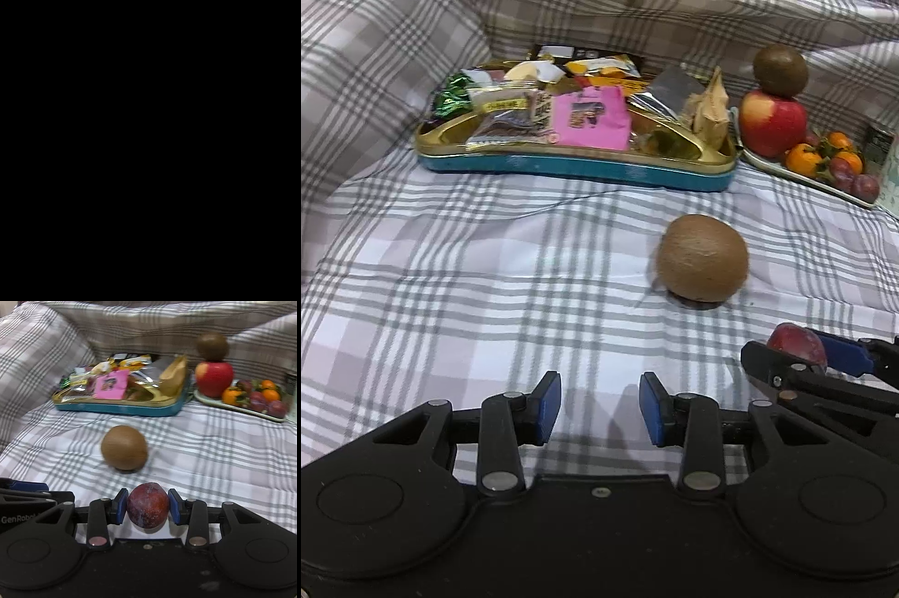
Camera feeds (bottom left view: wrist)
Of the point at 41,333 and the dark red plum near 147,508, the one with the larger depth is the point at 41,333.
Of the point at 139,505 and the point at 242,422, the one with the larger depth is the point at 242,422.
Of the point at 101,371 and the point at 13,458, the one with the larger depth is the point at 101,371.
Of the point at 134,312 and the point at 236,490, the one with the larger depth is the point at 134,312.
